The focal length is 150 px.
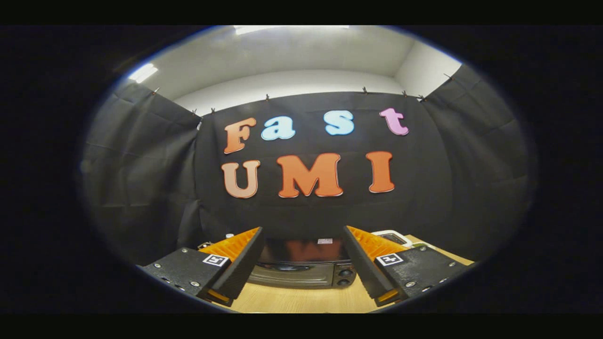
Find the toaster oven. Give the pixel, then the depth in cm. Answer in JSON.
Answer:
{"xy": [301, 270], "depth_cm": 31.3}

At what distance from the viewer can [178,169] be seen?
818 mm

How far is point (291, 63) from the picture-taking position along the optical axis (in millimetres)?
1399

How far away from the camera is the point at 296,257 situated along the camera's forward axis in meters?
0.38

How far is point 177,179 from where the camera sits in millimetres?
812

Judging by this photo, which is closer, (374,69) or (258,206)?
(258,206)

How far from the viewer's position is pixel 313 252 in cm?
40.5

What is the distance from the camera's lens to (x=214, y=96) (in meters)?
1.49

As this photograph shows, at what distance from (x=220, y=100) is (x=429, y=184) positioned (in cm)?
227.3

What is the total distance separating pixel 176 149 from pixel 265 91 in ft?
3.90

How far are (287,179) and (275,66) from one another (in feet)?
5.61

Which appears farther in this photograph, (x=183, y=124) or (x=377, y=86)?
(x=377, y=86)

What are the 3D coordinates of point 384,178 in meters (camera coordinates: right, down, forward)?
(0.426, 0.015, 0.764)

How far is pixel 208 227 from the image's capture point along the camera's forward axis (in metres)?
0.90

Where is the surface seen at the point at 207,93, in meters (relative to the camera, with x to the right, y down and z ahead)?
(-1.356, -1.309, 1.505)

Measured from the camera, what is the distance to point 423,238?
2.239 feet

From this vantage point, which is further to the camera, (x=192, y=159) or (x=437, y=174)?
(x=192, y=159)

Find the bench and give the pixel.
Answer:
(301, 299)

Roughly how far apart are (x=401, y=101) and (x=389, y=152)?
0.48 m
